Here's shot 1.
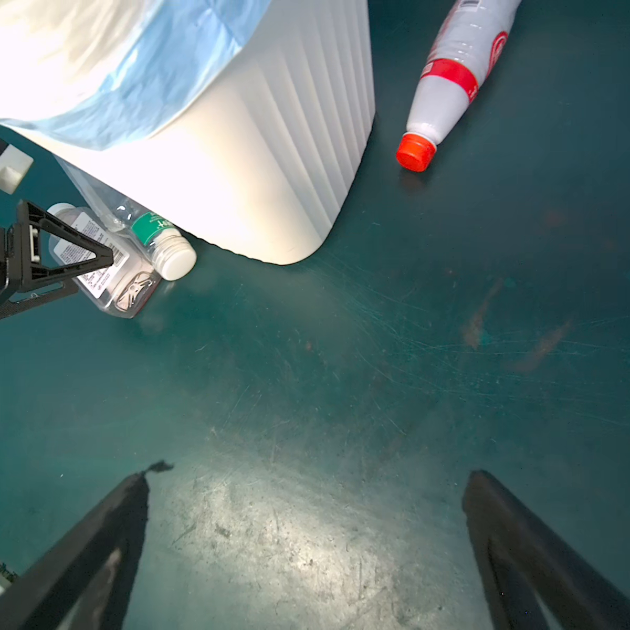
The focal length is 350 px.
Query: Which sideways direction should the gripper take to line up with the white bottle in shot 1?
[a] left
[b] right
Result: b
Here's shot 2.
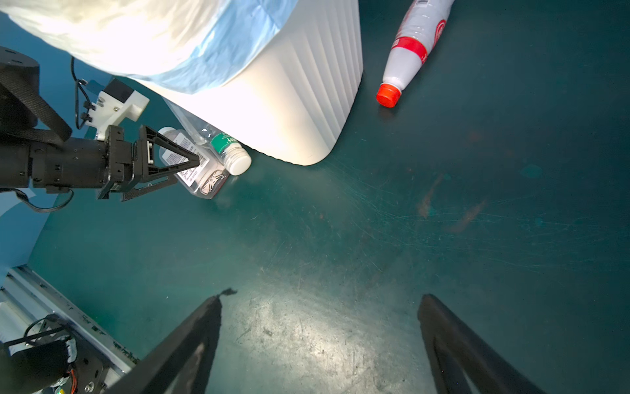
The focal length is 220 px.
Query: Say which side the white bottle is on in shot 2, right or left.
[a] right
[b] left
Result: a
